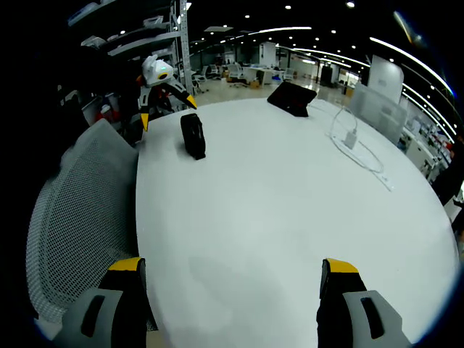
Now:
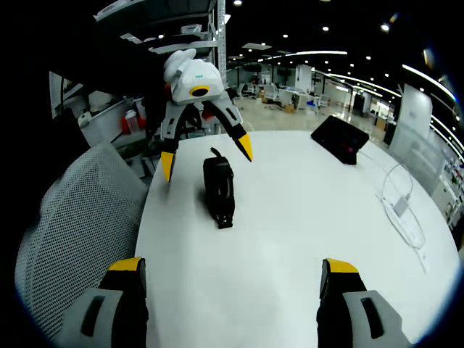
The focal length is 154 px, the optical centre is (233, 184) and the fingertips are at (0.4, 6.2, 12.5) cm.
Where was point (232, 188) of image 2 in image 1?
[202, 132]
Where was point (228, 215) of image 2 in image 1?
[201, 152]
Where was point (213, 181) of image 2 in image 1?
[188, 125]
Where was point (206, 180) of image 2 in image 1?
[183, 129]
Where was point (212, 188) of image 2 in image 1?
[188, 130]
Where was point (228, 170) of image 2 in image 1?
[197, 119]
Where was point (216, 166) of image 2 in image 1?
[189, 118]
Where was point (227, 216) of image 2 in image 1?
[201, 150]
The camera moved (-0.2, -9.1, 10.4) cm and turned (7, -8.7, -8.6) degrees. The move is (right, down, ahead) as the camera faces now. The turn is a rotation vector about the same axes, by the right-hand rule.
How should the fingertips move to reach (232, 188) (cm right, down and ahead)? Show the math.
In image 1: (202, 132)
Lens distortion: too large to triangulate
Depth by eye ~ 23.9 cm
Right of the camera = (x - centre x) * depth / focal length = (232 - 233) * 23.9 / 154 = -0.2 cm
Down from the camera = (y - centre y) * depth / focal length = (188 - 184) * 23.9 / 154 = 0.6 cm
From the fingertips = (right, down, depth) - fingertips = (-0.2, 0.6, 23.9) - (0.4, 6.2, 12.5) = (-0.6, -5.6, 11.4) cm
Is that point where the fingertips would close? no
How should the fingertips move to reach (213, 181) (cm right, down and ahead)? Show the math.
In image 1: (188, 125)
Lens distortion: too large to triangulate
Depth by eye ~ 23.7 cm
Right of the camera = (x - centre x) * depth / focal length = (213 - 233) * 23.7 / 154 = -3.1 cm
Down from the camera = (y - centre y) * depth / focal length = (181 - 184) * 23.7 / 154 = -0.5 cm
From the fingertips = (right, down, depth) - fingertips = (-3.1, -0.5, 23.7) - (0.4, 6.2, 12.5) = (-3.5, -6.7, 11.2) cm
Is that point where the fingertips would close? no
